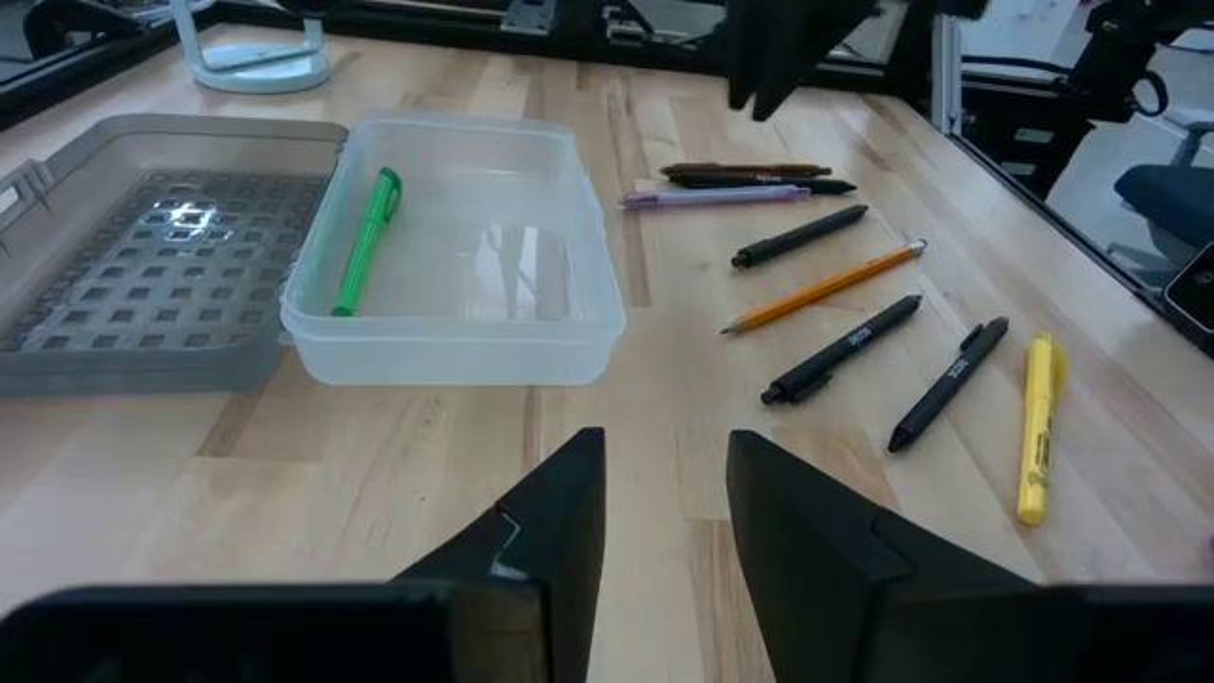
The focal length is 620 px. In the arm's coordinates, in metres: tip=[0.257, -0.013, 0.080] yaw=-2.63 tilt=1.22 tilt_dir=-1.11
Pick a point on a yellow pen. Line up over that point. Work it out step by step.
Yellow pen: at (1048, 359)
Spot straight below the gripper: below the picture
Offset right in the picture: about 0.227 m
Offset up in the picture: about 0.163 m
Picture right, in the arm's axes = (cos(yaw), sin(yaw)) = (cos(-2.63), sin(-2.63)) = (-0.872, -0.490)
Picture up, in the arm's axes = (-sin(yaw), cos(yaw)) = (0.490, -0.872)
Move = offset right * picture right + offset up * picture up = 0.227 * (-0.872, -0.490) + 0.163 * (0.490, -0.872) = (-0.118, -0.253) m
Goal = tip + move = (0.257, -0.013) + (-0.118, -0.253) = (0.139, -0.266) m
Distance to move = sqrt((-0.118)^2 + (-0.253)^2) = 0.279 m
Lined up before moving (within 0.02 m)? 0.279 >= 0.02, so no
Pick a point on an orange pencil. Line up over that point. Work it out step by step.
Orange pencil: at (772, 312)
Spot straight below the gripper: below the picture
Offset right in the picture: about 0.092 m
Offset up in the picture: about 0.200 m
Picture right, in the arm's axes = (cos(yaw), sin(yaw)) = (cos(-2.63), sin(-2.63)) = (-0.872, -0.490)
Picture up, in the arm's axes = (-sin(yaw), cos(yaw)) = (0.490, -0.872)
Move = offset right * picture right + offset up * picture up = 0.092 * (-0.872, -0.490) + 0.200 * (0.490, -0.872) = (0.018, -0.219) m
Goal = tip + move = (0.257, -0.013) + (0.018, -0.219) = (0.275, -0.232) m
Distance to move = sqrt(0.018^2 + (-0.219)^2) = 0.220 m
Lined up before moving (within 0.02 m)? 0.220 >= 0.02, so no
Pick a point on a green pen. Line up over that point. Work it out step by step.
Green pen: at (386, 190)
Spot straight below the gripper: below the picture
Offset right in the picture: about -0.133 m
Offset up in the picture: about 0.262 m
Picture right, in the arm's axes = (cos(yaw), sin(yaw)) = (cos(-2.63), sin(-2.63)) = (-0.872, -0.490)
Picture up, in the arm's axes = (-sin(yaw), cos(yaw)) = (0.490, -0.872)
Move = offset right * picture right + offset up * picture up = -0.133 * (-0.872, -0.490) + 0.262 * (0.490, -0.872) = (0.244, -0.163) m
Goal = tip + move = (0.257, -0.013) + (0.244, -0.163) = (0.501, -0.176) m
Distance to move = sqrt(0.244^2 + (-0.163)^2) = 0.293 m
Lined up before moving (within 0.02 m)? 0.293 >= 0.02, so no
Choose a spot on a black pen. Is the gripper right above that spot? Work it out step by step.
Black pen: at (989, 332)
Spot straight below the gripper: below the picture
Offset right in the picture: about 0.214 m
Offset up in the picture: about 0.194 m
Picture right, in the arm's axes = (cos(yaw), sin(yaw)) = (cos(-2.63), sin(-2.63)) = (-0.872, -0.490)
Picture up, in the arm's axes = (-sin(yaw), cos(yaw)) = (0.490, -0.872)
Move = offset right * picture right + offset up * picture up = 0.214 * (-0.872, -0.490) + 0.194 * (0.490, -0.872) = (-0.092, -0.274) m
Goal = tip + move = (0.257, -0.013) + (-0.092, -0.274) = (0.165, -0.287) m
Distance to move = sqrt((-0.092)^2 + (-0.274)^2) = 0.289 m
Lined up (within 0.02 m)? 0.289 >= 0.02, so no
